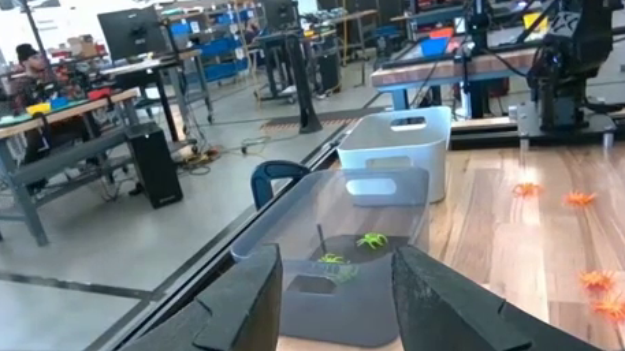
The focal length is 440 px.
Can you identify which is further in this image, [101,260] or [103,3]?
[103,3]

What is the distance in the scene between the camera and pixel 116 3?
4.62 m

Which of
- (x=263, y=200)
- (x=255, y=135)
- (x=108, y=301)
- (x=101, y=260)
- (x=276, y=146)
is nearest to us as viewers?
(x=263, y=200)

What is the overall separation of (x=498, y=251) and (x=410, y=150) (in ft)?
0.53

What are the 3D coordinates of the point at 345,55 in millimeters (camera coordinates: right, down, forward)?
(401, -1481, 5531)

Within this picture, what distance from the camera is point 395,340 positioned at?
343 mm

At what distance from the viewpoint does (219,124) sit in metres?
5.50

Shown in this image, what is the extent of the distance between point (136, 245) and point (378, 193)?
256.2 cm

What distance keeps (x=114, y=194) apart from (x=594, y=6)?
3.77m

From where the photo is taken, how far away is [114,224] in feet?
10.53

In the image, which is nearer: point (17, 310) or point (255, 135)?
point (17, 310)

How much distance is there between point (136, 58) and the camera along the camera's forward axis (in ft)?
11.97

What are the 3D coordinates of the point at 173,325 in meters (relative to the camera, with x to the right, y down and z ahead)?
(-0.021, 0.022, 0.064)

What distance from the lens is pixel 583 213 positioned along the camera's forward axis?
47.3 cm

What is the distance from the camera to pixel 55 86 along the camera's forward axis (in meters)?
3.40

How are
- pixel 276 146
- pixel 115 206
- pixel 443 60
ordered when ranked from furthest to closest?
pixel 276 146, pixel 115 206, pixel 443 60

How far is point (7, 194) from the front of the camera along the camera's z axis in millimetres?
3356

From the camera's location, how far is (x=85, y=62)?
3625 mm

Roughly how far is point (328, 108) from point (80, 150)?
9.322ft

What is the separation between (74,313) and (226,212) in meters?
1.16

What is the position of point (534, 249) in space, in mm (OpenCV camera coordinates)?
(214, 72, 430)

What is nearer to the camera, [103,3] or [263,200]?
[263,200]

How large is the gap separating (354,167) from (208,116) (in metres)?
5.35
